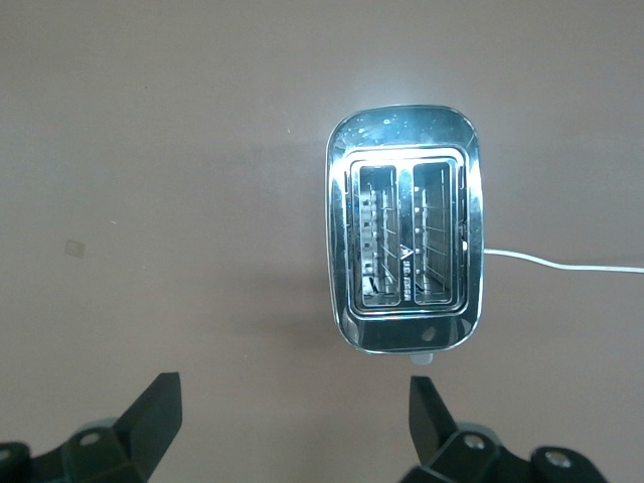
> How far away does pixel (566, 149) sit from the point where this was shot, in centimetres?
approx. 55.0 centimetres
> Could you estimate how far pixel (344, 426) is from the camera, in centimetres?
approx. 59.8 centimetres
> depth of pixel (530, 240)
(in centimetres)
approx. 56.3 centimetres
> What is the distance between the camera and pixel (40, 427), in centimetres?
approx. 60.7 centimetres
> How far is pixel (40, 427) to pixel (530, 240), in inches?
approx. 31.6 inches
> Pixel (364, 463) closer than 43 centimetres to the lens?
no
